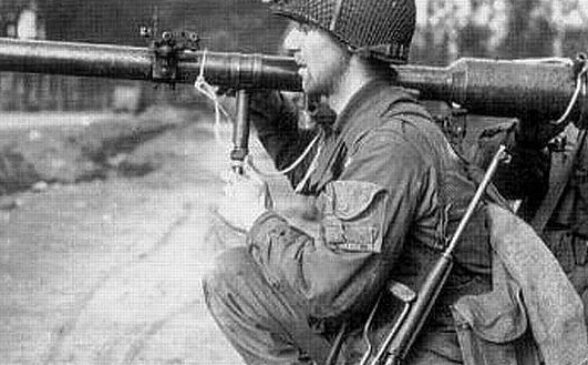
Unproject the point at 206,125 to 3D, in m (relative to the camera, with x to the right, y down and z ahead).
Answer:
(-2.13, -1.37, 33.12)

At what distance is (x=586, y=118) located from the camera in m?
4.79

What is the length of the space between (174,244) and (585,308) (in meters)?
6.52

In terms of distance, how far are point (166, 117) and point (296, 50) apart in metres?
30.8

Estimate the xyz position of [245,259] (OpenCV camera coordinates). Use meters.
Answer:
(-0.17, 0.27, 4.79)

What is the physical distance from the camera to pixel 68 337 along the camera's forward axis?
7.29m

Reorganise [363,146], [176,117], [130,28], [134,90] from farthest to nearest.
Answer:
[134,90] > [176,117] > [130,28] > [363,146]

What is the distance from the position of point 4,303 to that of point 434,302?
171 inches

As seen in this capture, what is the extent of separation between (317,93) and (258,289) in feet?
2.33

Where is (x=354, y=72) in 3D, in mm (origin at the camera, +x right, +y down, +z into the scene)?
(207, -371, 4605)

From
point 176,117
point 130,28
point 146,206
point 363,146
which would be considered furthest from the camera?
point 176,117

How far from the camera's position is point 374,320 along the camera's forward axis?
449cm

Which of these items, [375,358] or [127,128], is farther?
[127,128]

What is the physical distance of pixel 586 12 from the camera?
1854cm

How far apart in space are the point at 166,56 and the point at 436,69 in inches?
38.5

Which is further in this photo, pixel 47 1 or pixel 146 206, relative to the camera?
pixel 47 1

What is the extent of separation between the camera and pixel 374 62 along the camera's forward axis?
4.60 m

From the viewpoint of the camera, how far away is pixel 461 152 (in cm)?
484

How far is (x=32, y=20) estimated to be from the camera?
3313 cm

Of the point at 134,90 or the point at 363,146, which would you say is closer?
the point at 363,146

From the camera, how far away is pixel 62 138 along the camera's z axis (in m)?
22.5

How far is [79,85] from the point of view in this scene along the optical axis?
51874 mm

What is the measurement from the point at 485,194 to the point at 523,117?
52 cm
